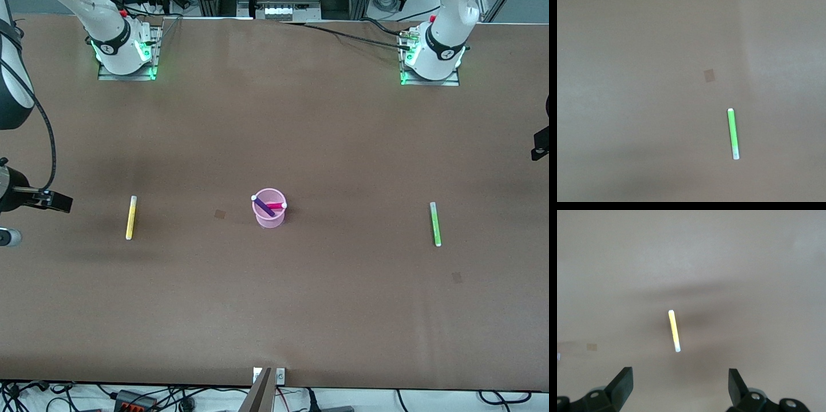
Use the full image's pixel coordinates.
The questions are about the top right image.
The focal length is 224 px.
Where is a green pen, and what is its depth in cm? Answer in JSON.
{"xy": [732, 133], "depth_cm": 57.7}
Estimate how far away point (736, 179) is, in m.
0.598
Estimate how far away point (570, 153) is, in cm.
58.5
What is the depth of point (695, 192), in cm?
60.2
